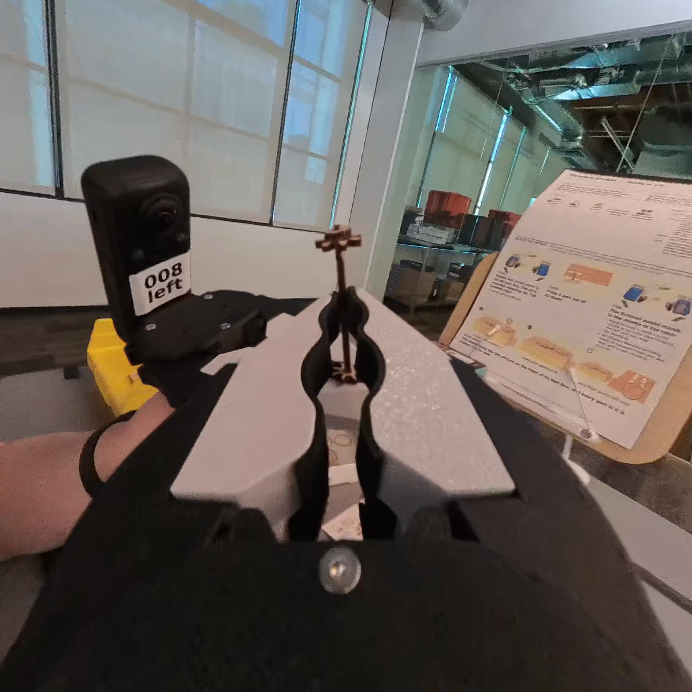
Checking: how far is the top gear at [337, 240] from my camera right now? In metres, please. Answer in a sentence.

Along the camera's viewing axis, the top gear at [337, 240] is 0.123 m out.

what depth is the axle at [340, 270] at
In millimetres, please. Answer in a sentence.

The camera is separated from the axle at [340, 270] by 131 mm.

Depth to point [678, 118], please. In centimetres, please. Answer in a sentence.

The range from the camera to point [678, 118] is 435.1 cm.

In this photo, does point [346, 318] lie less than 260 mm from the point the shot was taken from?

Yes

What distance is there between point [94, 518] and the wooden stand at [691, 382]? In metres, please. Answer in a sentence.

The wooden stand at [691, 382] lies at a distance from point [94, 518] of about 0.607 m.

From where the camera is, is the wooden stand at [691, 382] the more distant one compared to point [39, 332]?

No

